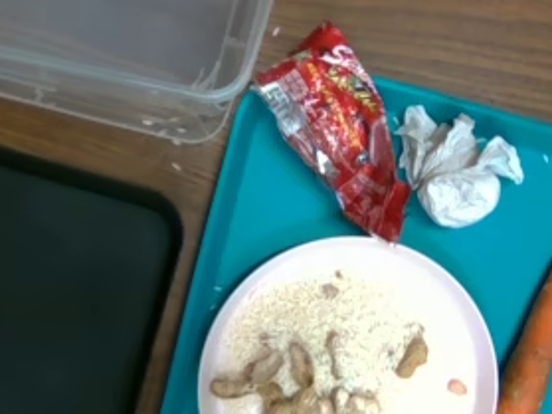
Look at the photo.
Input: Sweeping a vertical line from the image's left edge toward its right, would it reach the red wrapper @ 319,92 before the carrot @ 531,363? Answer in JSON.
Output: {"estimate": "yes"}
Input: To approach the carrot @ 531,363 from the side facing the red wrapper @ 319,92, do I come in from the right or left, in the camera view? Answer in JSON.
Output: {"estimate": "left"}
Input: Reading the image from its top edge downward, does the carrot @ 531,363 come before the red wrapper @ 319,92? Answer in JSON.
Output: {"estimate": "no"}
